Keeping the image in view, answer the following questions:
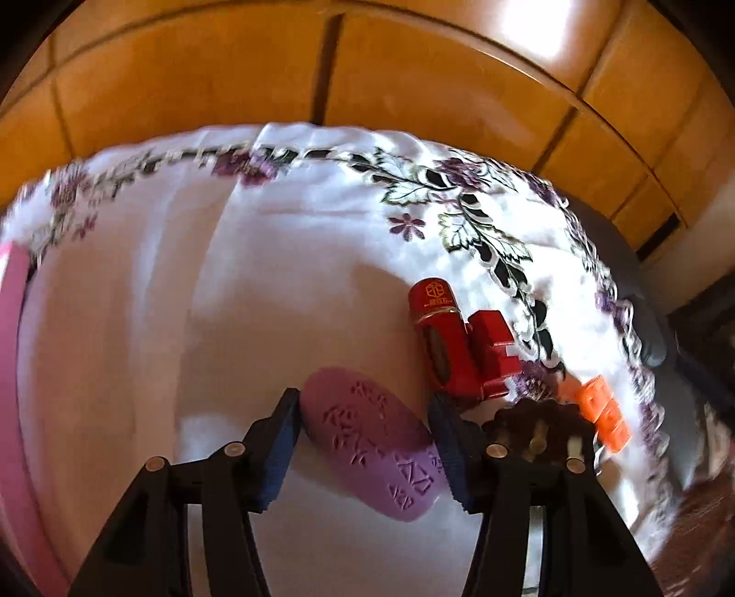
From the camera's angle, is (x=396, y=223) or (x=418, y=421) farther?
(x=396, y=223)

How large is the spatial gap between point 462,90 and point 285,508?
453 millimetres

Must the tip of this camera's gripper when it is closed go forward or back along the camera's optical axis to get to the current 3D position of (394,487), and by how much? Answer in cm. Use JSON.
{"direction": "back", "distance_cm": 3.7}

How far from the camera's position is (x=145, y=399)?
100 millimetres

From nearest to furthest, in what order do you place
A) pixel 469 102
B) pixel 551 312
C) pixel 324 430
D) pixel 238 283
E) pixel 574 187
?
1. pixel 324 430
2. pixel 238 283
3. pixel 551 312
4. pixel 469 102
5. pixel 574 187

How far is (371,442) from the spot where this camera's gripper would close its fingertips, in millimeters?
34

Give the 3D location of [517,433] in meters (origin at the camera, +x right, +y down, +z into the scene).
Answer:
(0.060, 0.045, 0.095)

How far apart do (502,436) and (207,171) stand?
26.5 cm

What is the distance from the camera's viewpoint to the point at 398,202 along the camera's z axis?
0.685 ft

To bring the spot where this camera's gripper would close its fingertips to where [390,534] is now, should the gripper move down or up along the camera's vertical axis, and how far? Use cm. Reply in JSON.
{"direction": "down", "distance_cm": 6.1}

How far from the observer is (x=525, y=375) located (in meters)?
0.158

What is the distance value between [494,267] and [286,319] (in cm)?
15.7

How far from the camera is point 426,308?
144mm

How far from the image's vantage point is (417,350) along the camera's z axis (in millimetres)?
151

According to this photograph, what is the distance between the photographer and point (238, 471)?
6.8 cm

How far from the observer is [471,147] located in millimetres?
351

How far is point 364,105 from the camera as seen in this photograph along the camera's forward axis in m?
0.283

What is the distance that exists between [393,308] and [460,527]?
0.126m

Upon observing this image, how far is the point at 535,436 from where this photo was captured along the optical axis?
3.52 inches

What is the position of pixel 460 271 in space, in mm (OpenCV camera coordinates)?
(67, -35, 189)

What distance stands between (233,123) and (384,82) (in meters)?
0.196

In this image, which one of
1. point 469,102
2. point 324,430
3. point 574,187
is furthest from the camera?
point 574,187

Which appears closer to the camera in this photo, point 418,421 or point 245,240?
point 418,421

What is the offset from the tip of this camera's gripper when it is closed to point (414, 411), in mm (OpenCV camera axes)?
(24, 10, 4)

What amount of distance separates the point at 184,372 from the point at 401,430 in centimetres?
10.2

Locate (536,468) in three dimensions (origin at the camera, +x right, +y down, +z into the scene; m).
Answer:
(0.053, 0.045, 0.067)

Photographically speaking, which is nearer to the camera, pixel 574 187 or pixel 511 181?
pixel 511 181
